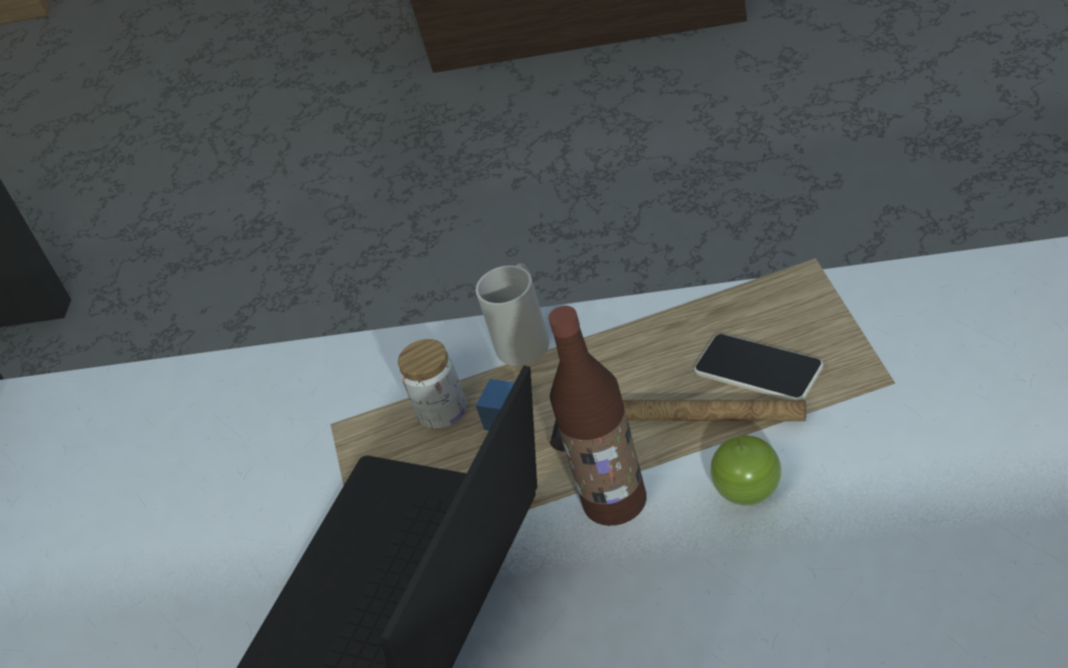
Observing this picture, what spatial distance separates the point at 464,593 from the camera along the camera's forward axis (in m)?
1.60

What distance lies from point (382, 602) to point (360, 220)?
5.529ft

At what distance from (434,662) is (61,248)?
86.29 inches

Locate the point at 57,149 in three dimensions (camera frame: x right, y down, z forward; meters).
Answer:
(-1.193, -0.462, 3.755)

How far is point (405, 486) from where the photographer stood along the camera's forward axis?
181.8 centimetres

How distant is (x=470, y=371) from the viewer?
195.4 cm

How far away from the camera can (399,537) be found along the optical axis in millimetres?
1761

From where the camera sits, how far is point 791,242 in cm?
292.5

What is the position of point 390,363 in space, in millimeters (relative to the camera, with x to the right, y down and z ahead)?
(-192, 39, 1999)

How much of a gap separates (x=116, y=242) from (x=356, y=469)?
1762mm

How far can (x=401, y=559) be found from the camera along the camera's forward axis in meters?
1.74

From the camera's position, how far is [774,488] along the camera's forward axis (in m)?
1.67

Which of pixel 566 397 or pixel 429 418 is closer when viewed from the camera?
pixel 566 397

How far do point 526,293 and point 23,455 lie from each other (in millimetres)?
729

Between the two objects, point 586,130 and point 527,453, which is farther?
point 586,130

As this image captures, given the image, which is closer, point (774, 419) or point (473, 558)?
point (473, 558)

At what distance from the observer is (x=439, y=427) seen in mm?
1883
